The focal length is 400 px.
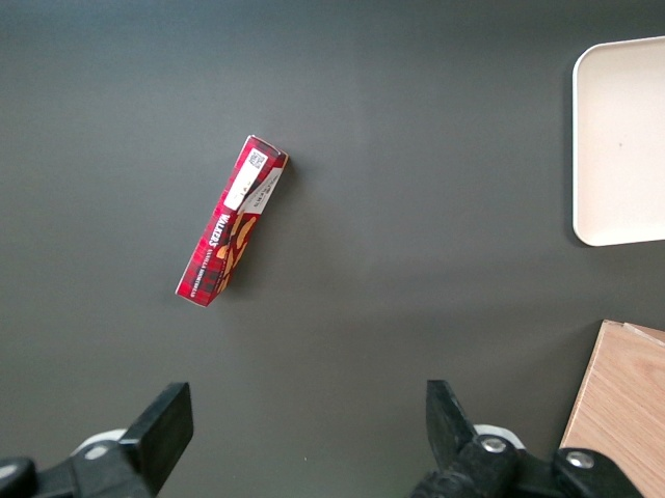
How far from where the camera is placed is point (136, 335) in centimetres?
58.7

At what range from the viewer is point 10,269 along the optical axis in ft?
1.867

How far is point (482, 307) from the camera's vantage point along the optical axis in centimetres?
58.2

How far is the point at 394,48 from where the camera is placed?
0.521 meters

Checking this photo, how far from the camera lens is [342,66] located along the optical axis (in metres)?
0.525

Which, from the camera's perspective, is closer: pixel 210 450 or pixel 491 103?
pixel 491 103

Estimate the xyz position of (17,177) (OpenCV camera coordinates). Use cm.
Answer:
(-43.6, -10.5, 54.9)

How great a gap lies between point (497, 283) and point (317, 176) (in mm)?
297

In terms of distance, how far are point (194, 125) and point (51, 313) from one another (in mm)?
345

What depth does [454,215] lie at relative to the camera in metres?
0.559

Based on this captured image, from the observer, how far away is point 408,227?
22.12 inches

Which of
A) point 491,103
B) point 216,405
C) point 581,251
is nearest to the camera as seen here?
point 491,103

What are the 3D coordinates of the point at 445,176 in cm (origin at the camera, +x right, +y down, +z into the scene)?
(15.0, -10.6, 55.0)

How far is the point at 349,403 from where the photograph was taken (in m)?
0.610

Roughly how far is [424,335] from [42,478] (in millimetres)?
539

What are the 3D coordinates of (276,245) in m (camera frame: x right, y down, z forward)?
(-0.082, -0.013, 0.569)

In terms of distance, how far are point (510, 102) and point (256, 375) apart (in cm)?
52.4

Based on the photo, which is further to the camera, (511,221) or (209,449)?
(209,449)

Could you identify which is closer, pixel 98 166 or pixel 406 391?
pixel 98 166

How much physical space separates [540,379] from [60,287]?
71.6 centimetres

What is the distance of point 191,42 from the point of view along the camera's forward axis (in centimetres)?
51.8

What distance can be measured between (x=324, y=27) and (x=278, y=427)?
573mm

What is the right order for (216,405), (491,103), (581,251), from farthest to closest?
(216,405) → (581,251) → (491,103)
